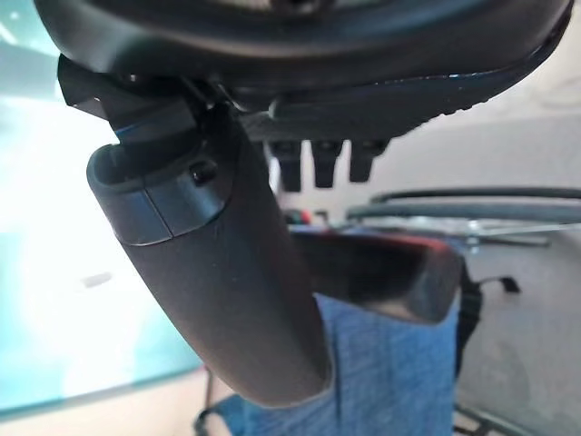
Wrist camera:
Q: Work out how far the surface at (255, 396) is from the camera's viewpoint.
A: about 8.4 centimeters
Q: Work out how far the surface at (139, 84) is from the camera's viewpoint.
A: about 5.0 centimeters
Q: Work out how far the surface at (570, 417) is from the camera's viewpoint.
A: about 51.5 centimeters
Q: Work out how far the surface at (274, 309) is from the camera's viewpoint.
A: about 7.0 centimeters
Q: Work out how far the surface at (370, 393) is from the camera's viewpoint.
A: about 28.2 centimeters
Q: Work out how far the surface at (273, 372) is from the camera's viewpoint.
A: about 8.0 centimeters
